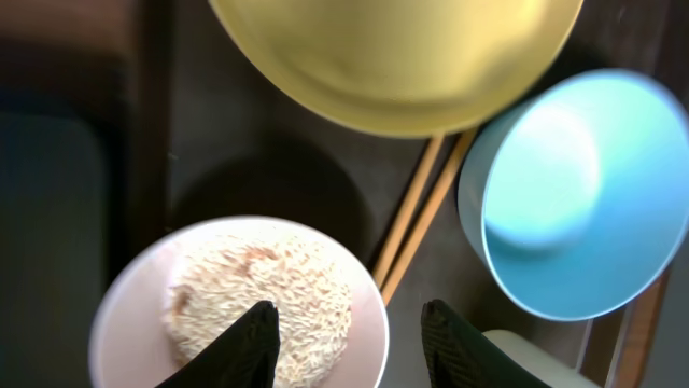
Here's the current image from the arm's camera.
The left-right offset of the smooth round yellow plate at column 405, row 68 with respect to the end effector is 0.030 metres right.
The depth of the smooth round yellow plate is 0.177 metres.
